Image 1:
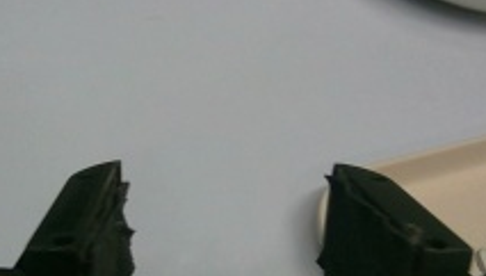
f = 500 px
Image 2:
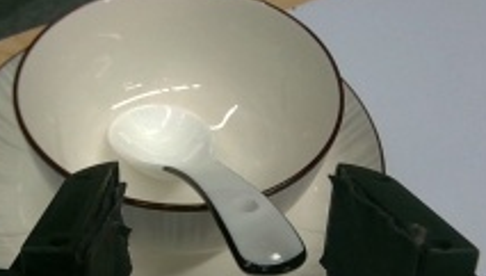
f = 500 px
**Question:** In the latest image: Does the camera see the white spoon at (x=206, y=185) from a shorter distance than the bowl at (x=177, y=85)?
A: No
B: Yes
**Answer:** B: Yes

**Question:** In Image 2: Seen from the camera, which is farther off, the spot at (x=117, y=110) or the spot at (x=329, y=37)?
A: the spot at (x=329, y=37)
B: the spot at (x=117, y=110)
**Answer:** A: the spot at (x=329, y=37)

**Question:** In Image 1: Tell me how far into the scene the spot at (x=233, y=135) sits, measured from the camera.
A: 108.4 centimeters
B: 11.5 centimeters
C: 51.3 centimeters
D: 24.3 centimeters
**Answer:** D: 24.3 centimeters

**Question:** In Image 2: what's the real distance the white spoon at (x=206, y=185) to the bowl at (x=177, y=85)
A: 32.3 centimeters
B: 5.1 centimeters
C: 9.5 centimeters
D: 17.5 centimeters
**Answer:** C: 9.5 centimeters

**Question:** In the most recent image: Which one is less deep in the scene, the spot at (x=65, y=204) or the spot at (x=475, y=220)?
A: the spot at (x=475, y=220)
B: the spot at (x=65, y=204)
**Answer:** B: the spot at (x=65, y=204)

